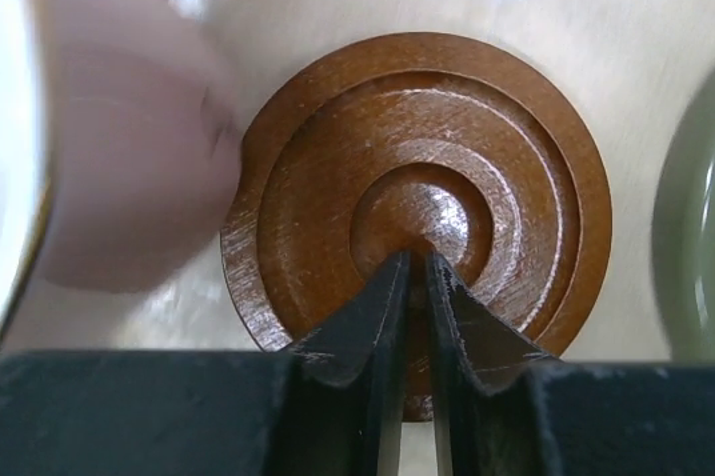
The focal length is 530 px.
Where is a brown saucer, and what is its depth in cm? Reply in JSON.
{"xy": [412, 140], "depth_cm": 15.0}
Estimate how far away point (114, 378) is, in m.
0.033
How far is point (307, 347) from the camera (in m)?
0.082
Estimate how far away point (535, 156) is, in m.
0.152
